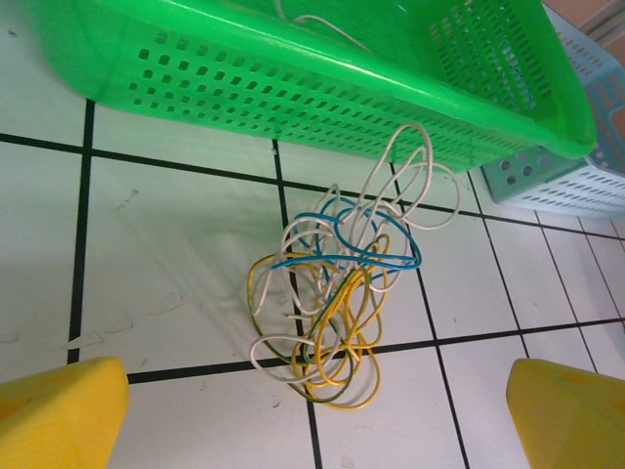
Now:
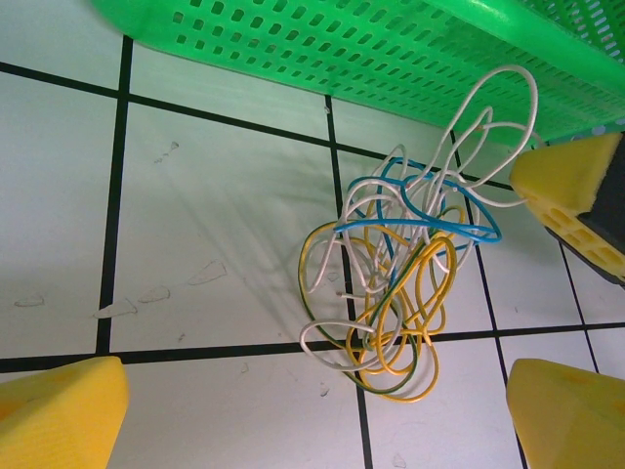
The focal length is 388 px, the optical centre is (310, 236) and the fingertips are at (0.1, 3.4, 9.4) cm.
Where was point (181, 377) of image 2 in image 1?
[144, 397]
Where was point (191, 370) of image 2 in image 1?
[154, 391]
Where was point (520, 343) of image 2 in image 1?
[460, 350]
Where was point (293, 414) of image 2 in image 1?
[247, 425]
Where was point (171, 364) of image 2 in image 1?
[135, 386]
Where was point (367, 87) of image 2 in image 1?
[306, 132]
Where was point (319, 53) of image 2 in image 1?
[259, 108]
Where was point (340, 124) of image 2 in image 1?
[287, 163]
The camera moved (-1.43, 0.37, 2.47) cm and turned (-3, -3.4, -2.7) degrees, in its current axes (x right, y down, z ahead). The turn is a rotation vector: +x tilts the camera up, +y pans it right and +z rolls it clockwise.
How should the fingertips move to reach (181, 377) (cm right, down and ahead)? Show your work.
Same point in image 1: (144, 397)
Lens distortion: small, but the parallax is too slight for a reliable depth
Estimated depth ~ 13.2 cm
Right of the camera = (x - centre x) * depth / focal length = (181 - 310) * 13.2 / 388 = -4.4 cm
Down from the camera = (y - centre y) * depth / focal length = (377 - 236) * 13.2 / 388 = 4.8 cm
From the fingertips = (right, down, depth) - fingertips = (-4.4, 4.8, 13.2) - (0.1, 3.4, 9.4) = (-4.5, 1.4, 3.8) cm
Would closing now pinch that exact spot? no
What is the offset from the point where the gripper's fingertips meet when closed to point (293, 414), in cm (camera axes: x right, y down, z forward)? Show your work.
Same point in image 1: (247, 425)
Lens distortion: small
Without the rotation = (247, 425) rotated by (3, 3.4, 2.7) degrees = (264, 397)
Shift in x = 264 - 293 = -29 px
Pixels from centre = 264 - 310 = -46 px
Depth = (focal length * move right - pixels from centre * move ahead) / shift = (388 * (-1.43) - (-46) * 2.47) / (-29) = (-554.84 - (-113.62)) / (-29) = -441.22 / (-29) = 15.2 cm
Right of the camera = (x - centre x) * depth / focal length = (293 - 310) * 15.2 / 388 = -0.7 cm
Down from the camera = (y - centre y) * depth / focal length = (414 - 236) * 15.2 / 388 = 7.0 cm
From the fingertips = (right, down, depth) - fingertips = (-0.7, 7.0, 15.2) - (0.1, 3.4, 9.4) = (-0.8, 3.6, 5.8) cm
Would closing now pinch that exact spot? no
